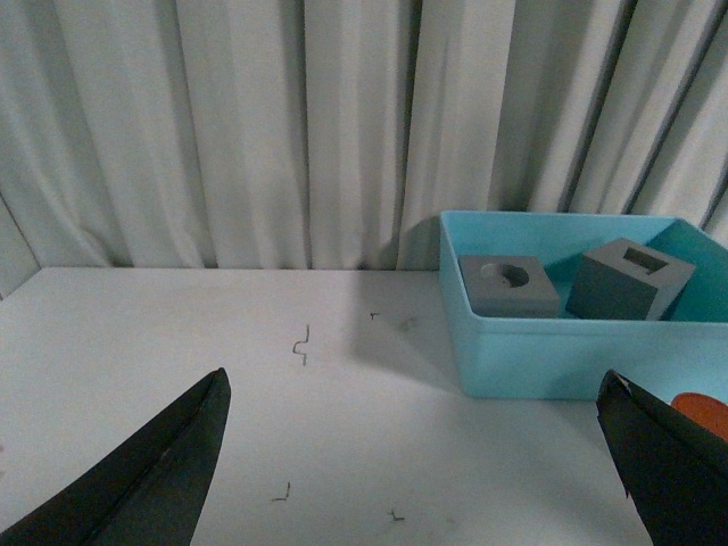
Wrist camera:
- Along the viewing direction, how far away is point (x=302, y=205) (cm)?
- The camera is 59.8cm from point (x=302, y=205).
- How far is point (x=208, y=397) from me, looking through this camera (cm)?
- 8.8cm.
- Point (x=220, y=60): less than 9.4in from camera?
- no
